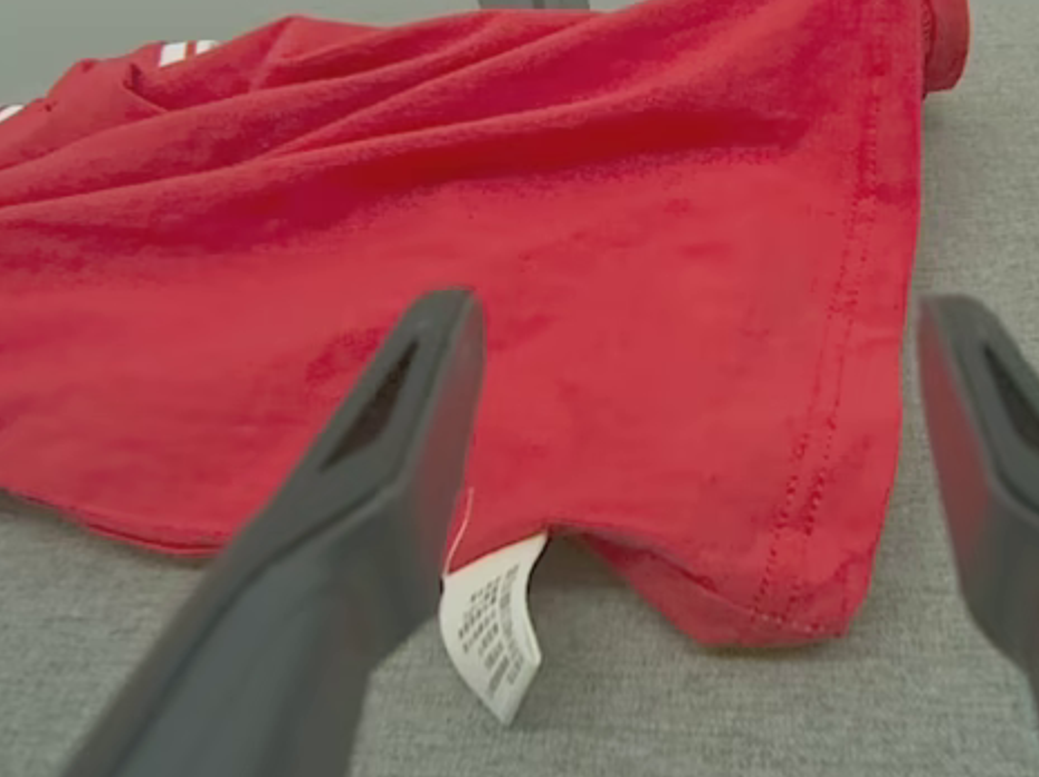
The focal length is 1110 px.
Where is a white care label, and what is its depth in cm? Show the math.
Location: (488, 590)
Endpoints: (485, 703), (494, 551)
Size in pixels = √((494 - 485)² + (703 - 551)²) = 152 px
Actual size ≈ 2.5 cm
Distance = focal length × actual size / size in pixels = 1110 × 2.5 / 152 = 18.3 cm
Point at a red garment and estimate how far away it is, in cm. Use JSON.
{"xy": [70, 311], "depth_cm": 27.4}
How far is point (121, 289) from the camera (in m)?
0.277
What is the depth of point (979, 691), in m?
0.183
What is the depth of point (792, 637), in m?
0.191
